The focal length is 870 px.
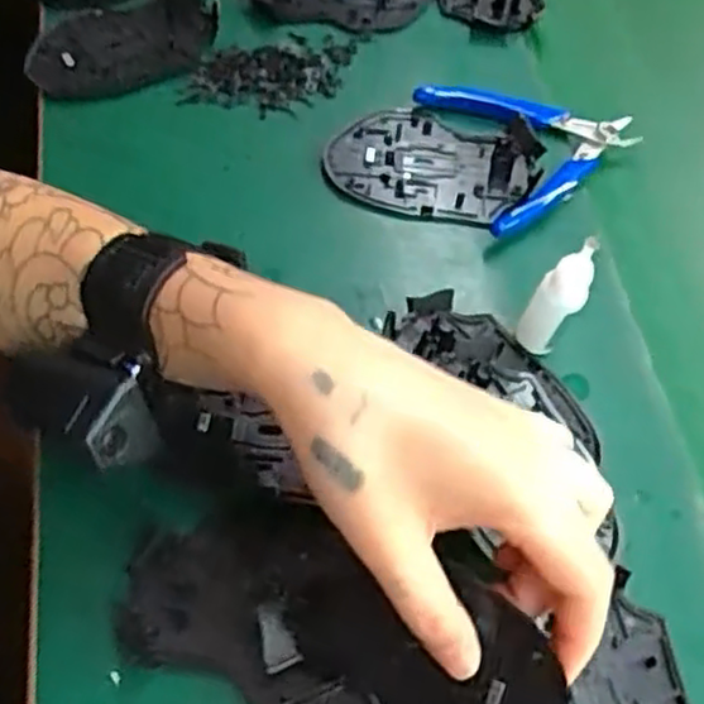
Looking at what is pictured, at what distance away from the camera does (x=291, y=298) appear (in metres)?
0.319

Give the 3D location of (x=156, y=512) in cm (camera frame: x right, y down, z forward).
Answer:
(-8.6, 7.0, 38.0)

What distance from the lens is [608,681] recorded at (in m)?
0.353

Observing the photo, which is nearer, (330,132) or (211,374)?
(211,374)

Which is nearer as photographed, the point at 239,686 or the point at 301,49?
the point at 239,686

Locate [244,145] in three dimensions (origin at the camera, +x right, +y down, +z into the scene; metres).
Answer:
(-0.062, -0.118, 0.503)

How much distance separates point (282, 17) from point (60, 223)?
26.5cm

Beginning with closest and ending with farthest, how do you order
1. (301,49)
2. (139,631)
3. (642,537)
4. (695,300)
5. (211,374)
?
(211,374) < (139,631) < (642,537) < (695,300) < (301,49)

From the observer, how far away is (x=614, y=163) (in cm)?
51.9

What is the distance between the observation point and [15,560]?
50.7 centimetres

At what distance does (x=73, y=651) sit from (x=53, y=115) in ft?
0.998

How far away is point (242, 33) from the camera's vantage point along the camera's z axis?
54.4cm

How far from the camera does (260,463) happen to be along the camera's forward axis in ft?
1.249

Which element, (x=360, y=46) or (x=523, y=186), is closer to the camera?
(x=523, y=186)

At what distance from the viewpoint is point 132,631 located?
0.353m

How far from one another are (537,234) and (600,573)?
0.237 m

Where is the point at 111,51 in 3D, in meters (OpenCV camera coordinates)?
(-0.144, -0.180, 0.525)

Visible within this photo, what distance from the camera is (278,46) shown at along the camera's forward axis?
1.764ft

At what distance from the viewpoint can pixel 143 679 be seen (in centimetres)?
34.7

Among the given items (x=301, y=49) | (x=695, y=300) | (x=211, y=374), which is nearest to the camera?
(x=211, y=374)

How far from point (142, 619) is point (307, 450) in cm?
12.6

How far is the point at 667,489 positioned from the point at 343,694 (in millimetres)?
179

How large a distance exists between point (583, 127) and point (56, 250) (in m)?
0.312
